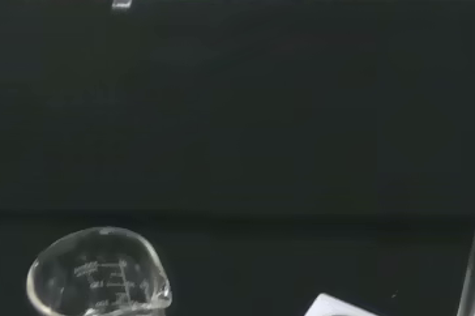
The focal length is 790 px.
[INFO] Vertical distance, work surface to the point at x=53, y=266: 8.7 cm
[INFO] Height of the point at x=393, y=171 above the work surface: 0.0 cm
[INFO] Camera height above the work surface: 40.9 cm
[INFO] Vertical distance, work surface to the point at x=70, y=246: 9.1 cm
